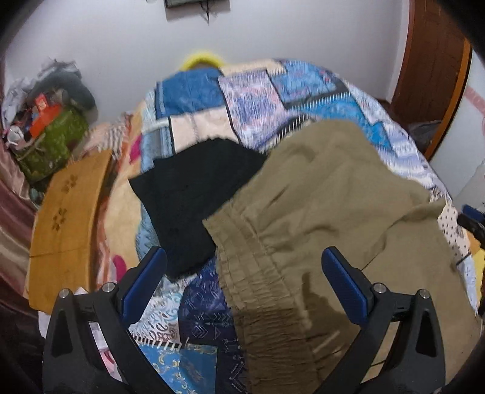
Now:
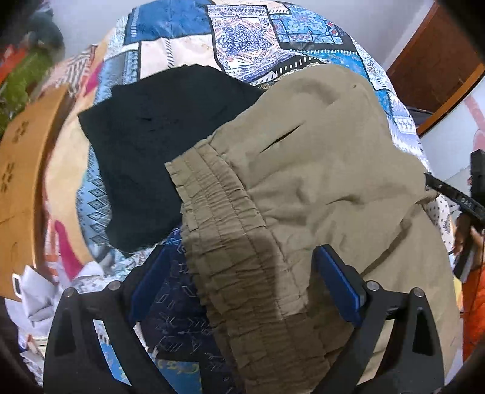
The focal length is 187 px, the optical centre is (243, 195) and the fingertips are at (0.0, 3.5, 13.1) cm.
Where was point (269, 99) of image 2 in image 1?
[271, 165]
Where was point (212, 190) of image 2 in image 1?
[236, 237]
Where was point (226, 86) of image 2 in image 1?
[240, 156]
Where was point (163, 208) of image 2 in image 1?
[200, 248]
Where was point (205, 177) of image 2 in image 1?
[231, 229]
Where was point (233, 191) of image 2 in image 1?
[248, 236]
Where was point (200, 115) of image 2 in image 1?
[223, 181]
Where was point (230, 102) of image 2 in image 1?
[244, 168]
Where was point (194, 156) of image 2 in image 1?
[222, 215]
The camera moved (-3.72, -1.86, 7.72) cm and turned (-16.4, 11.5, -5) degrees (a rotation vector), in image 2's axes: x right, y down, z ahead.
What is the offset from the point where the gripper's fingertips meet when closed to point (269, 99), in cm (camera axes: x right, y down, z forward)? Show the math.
In image 1: (271, 165)
Lens distortion: too large to triangulate
Depth ≈ 17.0 cm
Right of the camera ≈ 2.7 cm
Down from the camera ≈ -9.6 cm
Offset = (right, down, depth) - fingertips = (2.7, -9.6, 17.0) - (0.0, 3.5, 13.1) = (2.7, -13.1, 3.9) cm
Is that point where the fingertips would close? no
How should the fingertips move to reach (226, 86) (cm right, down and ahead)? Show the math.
In image 1: (240, 156)
Lens distortion: too large to triangulate
Depth ≈ 25.4 cm
Right of the camera ≈ -2.6 cm
Down from the camera ≈ -17.0 cm
Offset = (right, down, depth) - fingertips = (-2.6, -17.0, 25.4) - (0.0, 3.5, 13.1) = (-2.6, -20.5, 12.3) cm
Is that point where the fingertips would close? no
